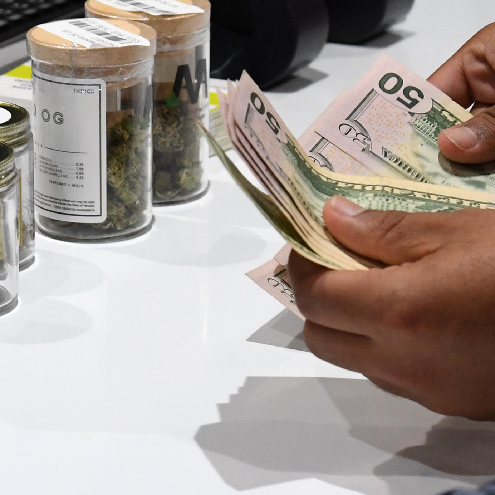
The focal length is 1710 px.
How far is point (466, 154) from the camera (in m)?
0.78
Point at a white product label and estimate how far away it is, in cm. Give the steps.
Pixel: (69, 148)
Edges: (65, 79), (75, 221)
Size in pixels = sqrt((75 - 65)**2 + (221 - 79)**2) = 142 px
Actual size ~ 6.7 cm
Distance from the camera = focal length * actual size / size in pixels = 1710 * 6.7 / 142 = 80.7 cm
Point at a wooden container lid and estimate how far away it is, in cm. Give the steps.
Pixel: (92, 54)
Edges: (27, 50), (155, 45)
Size in pixels = sqrt((155 - 27)**2 + (50 - 45)**2) = 128 px
Actual size ~ 5.9 cm
Distance from the camera = focal length * actual size / size in pixels = 1710 * 5.9 / 128 = 78.8 cm
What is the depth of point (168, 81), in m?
0.84
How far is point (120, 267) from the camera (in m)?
0.80
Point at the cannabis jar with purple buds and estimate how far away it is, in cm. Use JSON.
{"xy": [170, 83], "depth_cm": 84.6}
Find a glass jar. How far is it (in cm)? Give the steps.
Pixel: (93, 127)
Edges: (89, 18), (93, 239)
Size in pixels = sqrt((93 - 89)**2 + (239 - 18)**2) = 221 px
Actual size ~ 10.4 cm
Distance from the camera = focal length * actual size / size in pixels = 1710 * 10.4 / 221 = 80.5 cm
